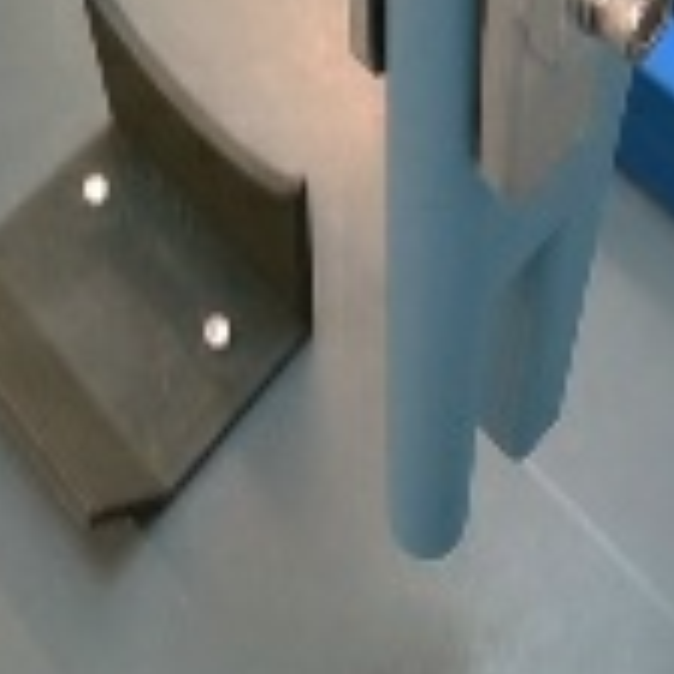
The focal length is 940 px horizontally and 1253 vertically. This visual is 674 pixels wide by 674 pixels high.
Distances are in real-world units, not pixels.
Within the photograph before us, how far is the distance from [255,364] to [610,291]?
15.0 centimetres

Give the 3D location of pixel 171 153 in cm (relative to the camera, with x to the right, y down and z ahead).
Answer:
(-6.7, -5.6, 38.7)

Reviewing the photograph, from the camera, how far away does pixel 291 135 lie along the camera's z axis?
0.425 metres

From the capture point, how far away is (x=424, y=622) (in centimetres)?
33.8

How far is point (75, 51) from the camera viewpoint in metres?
0.446

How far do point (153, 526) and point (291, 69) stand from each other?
0.576 ft

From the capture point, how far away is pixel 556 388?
0.237 m

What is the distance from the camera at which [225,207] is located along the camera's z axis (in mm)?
373

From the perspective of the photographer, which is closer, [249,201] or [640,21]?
[640,21]

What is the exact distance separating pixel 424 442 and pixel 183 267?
0.203 metres

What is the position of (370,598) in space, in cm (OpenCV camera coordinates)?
(1.3, 7.0, 34.2)

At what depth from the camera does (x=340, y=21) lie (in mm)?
452

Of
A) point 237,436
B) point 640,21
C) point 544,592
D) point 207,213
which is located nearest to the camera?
point 640,21

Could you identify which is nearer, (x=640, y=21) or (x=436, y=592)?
(x=640, y=21)

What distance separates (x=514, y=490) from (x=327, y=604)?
0.253 ft

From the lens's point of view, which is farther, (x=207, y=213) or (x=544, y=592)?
(x=207, y=213)

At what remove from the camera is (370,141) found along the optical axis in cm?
42.3

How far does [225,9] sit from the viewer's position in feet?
1.496

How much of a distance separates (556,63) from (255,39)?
335 mm

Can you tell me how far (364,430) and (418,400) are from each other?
6.72 inches

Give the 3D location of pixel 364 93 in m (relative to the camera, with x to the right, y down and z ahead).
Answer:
(0.013, -0.085, 0.434)

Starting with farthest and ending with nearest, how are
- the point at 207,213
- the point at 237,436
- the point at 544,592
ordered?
the point at 207,213 → the point at 237,436 → the point at 544,592

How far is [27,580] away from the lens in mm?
348
